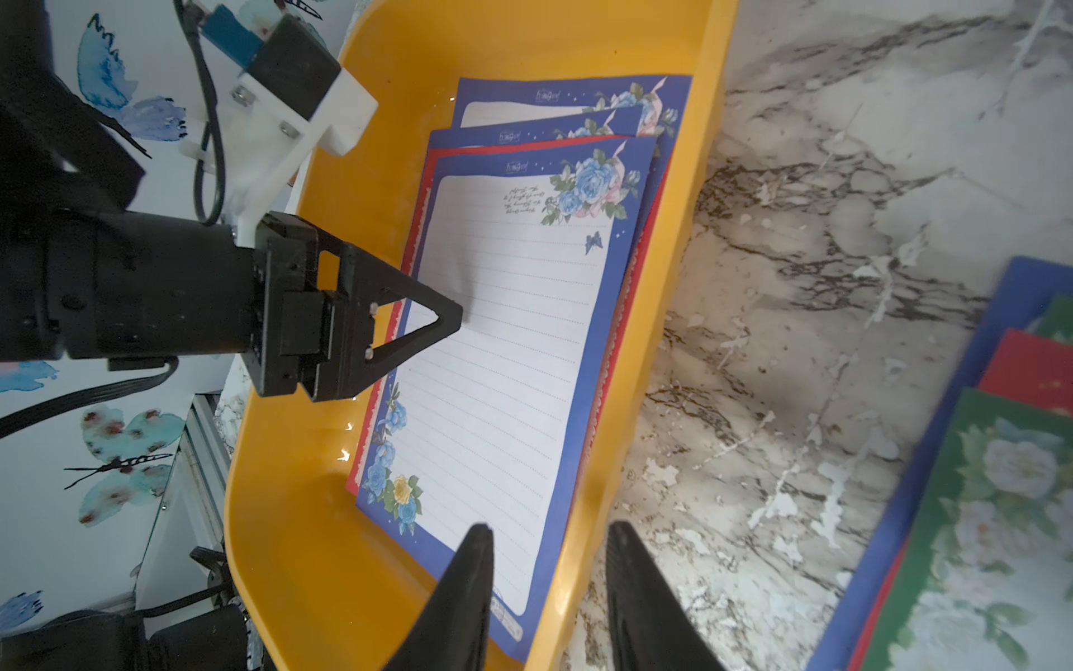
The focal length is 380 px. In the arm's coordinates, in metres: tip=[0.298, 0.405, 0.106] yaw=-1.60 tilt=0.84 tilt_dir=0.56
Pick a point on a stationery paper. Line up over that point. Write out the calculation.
Stationery paper: at (475, 427)
Going straight down, the gripper lands at: (585, 524)
Error right in the image ≈ -0.099 m
Error up in the image ≈ 0.024 m
Image right, in the arm's axes = (cos(yaw), sin(yaw)) = (cos(-1.60), sin(-1.60)) = (-0.029, -1.000)
Image up, in the arm's axes = (-sin(yaw), cos(yaw)) = (1.000, -0.029)
Move = error right · image right + error up · image up = -0.099 · (-0.029, -1.000) + 0.024 · (1.000, -0.029) = (0.027, 0.098) m
New position = tip + move = (0.298, 0.405) + (0.027, 0.098) = (0.325, 0.503) m
Length of the move = √(0.027² + 0.098²) = 0.102 m
Lined up before moving (within 0.02 m)? 0.102 ≥ 0.02, so no
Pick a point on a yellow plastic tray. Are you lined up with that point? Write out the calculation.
Yellow plastic tray: at (333, 588)
Going straight down, the gripper lands at: (585, 524)
Error right in the image ≈ -0.193 m
Error up in the image ≈ -0.069 m
Image right, in the arm's axes = (cos(yaw), sin(yaw)) = (cos(-1.60), sin(-1.60)) = (-0.029, -1.000)
Image up, in the arm's axes = (-sin(yaw), cos(yaw)) = (1.000, -0.029)
Move = error right · image right + error up · image up = -0.193 · (-0.029, -1.000) + (-0.069) · (1.000, -0.029) = (-0.063, 0.195) m
New position = tip + move = (0.298, 0.405) + (-0.063, 0.195) = (0.235, 0.600) m
Length of the move = √((-0.063)² + 0.195²) = 0.205 m
Lined up (within 0.02 m)? 0.205 ≥ 0.02, so no
